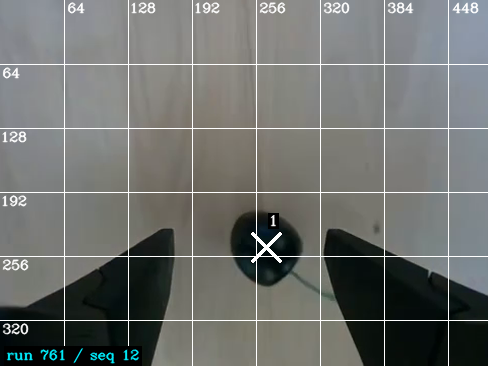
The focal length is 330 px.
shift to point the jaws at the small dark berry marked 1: Right by 0.8 cm, down by 0.0 cm
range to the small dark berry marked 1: 10.8 cm
